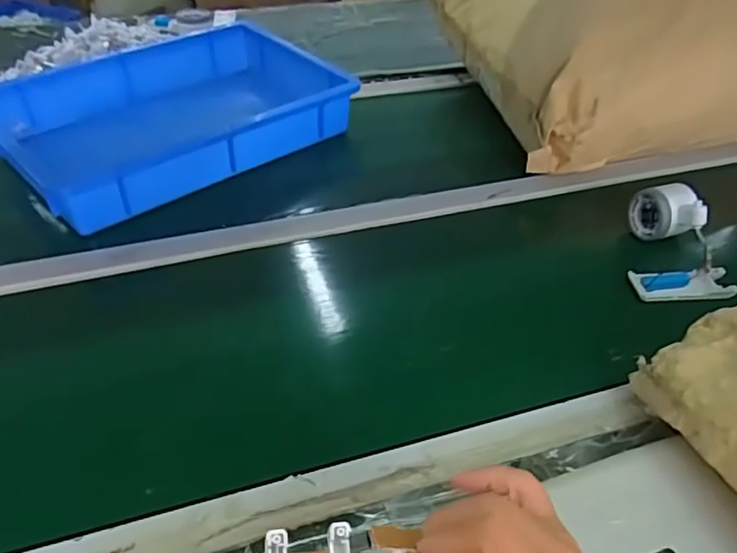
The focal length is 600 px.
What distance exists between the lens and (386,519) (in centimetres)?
41.2

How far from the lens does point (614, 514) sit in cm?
42.4

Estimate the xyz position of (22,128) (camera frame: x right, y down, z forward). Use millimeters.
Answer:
(-453, -188, 826)

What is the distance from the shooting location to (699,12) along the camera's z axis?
0.753m

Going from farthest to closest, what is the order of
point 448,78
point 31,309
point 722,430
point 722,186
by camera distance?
point 448,78 → point 722,186 → point 31,309 → point 722,430

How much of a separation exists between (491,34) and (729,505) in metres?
0.691

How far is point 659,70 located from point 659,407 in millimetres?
467

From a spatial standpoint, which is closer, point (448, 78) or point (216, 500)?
point (216, 500)

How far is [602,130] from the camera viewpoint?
0.728 meters

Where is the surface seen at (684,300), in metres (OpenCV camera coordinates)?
(0.328, 0.028, 0.613)

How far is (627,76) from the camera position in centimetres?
73.4

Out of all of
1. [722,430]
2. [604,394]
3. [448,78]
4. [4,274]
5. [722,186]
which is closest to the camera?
[722,430]

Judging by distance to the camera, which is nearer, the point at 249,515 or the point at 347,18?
the point at 249,515

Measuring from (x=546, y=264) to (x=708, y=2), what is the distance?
36.0cm

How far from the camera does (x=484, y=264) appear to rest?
0.835 metres

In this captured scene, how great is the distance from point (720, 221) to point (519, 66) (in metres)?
0.398

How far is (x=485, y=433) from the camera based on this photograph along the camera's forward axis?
46.4cm

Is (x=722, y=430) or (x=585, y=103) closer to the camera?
(x=722, y=430)

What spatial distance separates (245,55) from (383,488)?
2.569 feet

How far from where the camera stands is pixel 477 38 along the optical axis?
0.903 m

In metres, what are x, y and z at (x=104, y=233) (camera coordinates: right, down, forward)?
(-0.310, -0.046, 0.724)

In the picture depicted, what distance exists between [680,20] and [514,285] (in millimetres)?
366

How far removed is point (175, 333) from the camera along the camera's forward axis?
84.9cm
